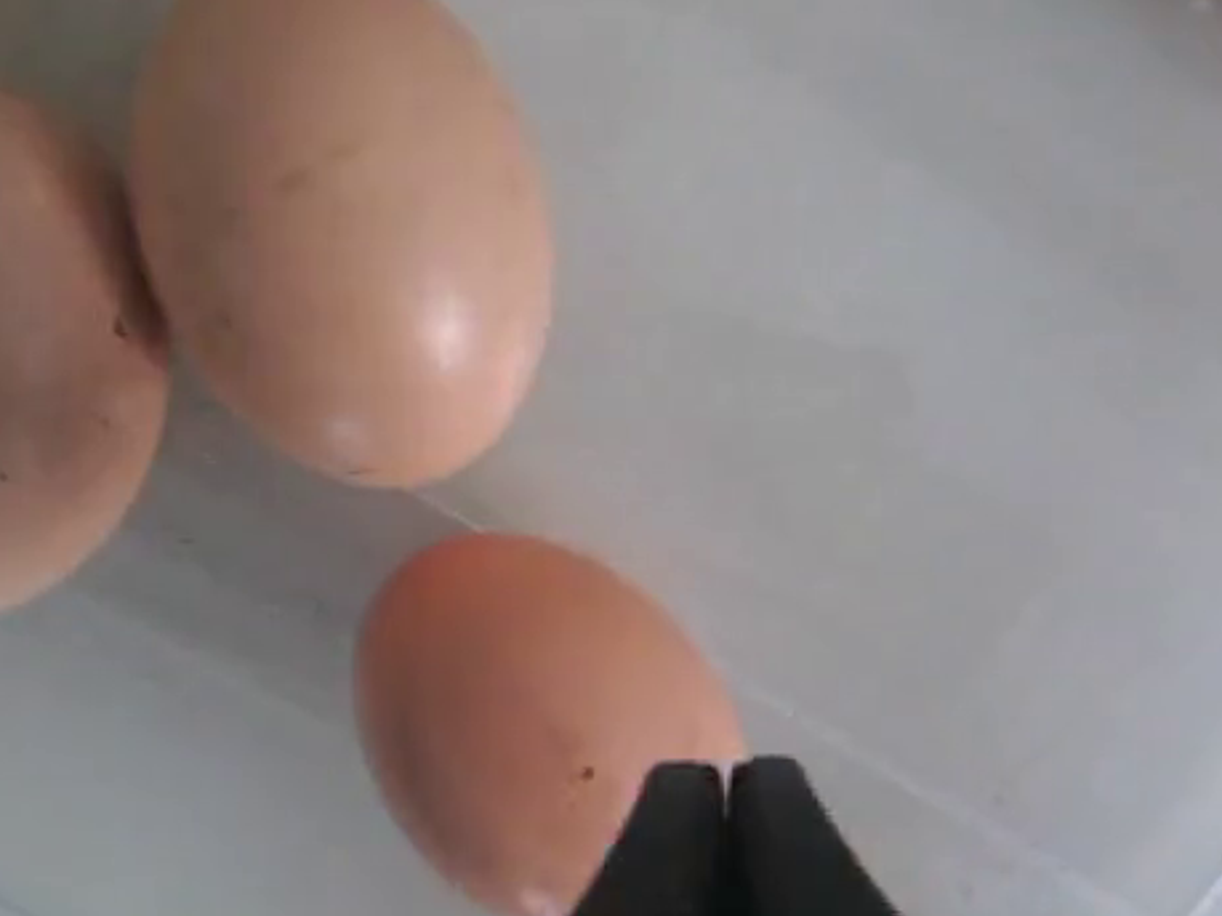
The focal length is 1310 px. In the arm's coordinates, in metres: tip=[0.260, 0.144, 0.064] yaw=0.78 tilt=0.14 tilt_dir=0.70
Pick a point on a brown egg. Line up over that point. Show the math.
Brown egg: at (342, 198)
Going straight down, the gripper lands at: (661, 619)
Gap right in the image ≈ -0.034 m
Gap up in the image ≈ 0.054 m
Image right, in the arm's axes = (cos(yaw), sin(yaw)) = (cos(0.78), sin(0.78)) = (0.711, 0.703)
Image up, in the arm's axes = (-sin(yaw), cos(yaw)) = (-0.703, 0.711)
Move = gap right × image right + gap up × image up = -0.034 × (0.711, 0.703) + 0.054 × (-0.703, 0.711) = (-0.062, 0.014) m
New position = tip + move = (0.260, 0.144) + (-0.062, 0.014) = (0.198, 0.158) m
Length of the move = √((-0.062)² + 0.014²) = 0.064 m
Lined up before moving (within 0.02 m)? 0.064 ≥ 0.02, so no
